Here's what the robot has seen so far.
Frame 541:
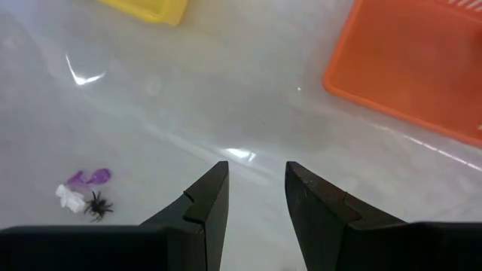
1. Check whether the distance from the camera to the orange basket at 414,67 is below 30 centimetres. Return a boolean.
true
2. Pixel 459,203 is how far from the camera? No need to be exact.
around 22 centimetres
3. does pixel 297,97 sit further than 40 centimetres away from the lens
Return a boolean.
false
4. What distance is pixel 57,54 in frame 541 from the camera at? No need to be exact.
around 24 centimetres
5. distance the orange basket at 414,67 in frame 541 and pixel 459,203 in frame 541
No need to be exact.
around 13 centimetres
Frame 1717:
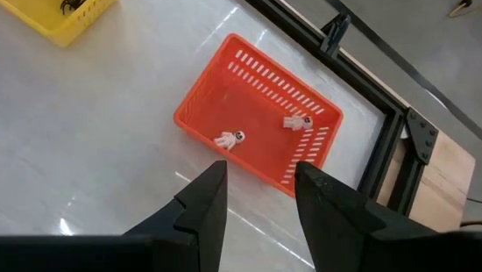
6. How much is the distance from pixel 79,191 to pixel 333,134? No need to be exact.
around 26 centimetres
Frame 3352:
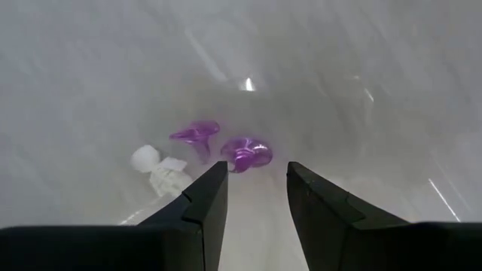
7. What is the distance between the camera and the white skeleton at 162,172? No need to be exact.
around 12 centimetres
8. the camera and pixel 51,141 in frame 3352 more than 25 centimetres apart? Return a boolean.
false
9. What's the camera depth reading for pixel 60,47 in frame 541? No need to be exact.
around 24 centimetres
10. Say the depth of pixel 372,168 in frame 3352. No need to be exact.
around 11 centimetres
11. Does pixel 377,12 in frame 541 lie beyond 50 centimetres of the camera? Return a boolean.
false
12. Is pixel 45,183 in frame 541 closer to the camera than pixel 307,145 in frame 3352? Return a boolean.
false
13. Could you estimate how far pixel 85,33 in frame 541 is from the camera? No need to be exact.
around 23 centimetres
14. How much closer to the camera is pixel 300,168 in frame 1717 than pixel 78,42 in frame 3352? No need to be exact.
2 centimetres
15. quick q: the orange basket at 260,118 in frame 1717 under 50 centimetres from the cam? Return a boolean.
true
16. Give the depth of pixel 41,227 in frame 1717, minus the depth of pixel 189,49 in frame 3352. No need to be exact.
14 centimetres
